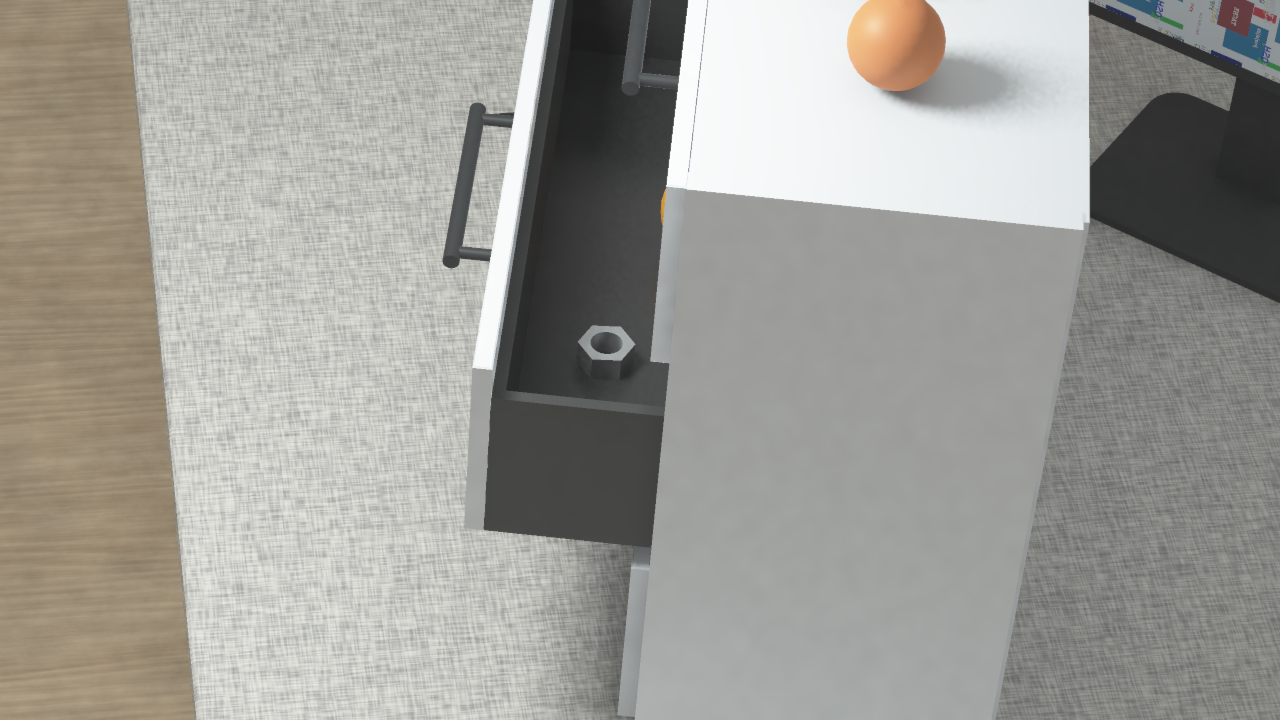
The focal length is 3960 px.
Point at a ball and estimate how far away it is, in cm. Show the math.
Position in the image: (896, 43)
Edges: (847, 45), (945, 45)
Span in the image = 945 - 847 = 98 px
Actual span ≈ 5.6 cm
Distance from the camera = focal length × actual span / span in the image = 3960 × 5.6 / 98 = 226.3 cm
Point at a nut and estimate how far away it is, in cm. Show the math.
Position in the image: (605, 343)
Edges: (577, 351), (634, 353)
Span in the image = √((634 - 577)² + (353 - 351)²) = 57 px
Actual span ≈ 3.6 cm
Distance from the camera = focal length × actual span / span in the image = 3960 × 3.6 / 57 = 250.1 cm
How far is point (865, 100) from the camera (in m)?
2.275
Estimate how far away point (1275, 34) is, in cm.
286.4
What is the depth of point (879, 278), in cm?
223.8
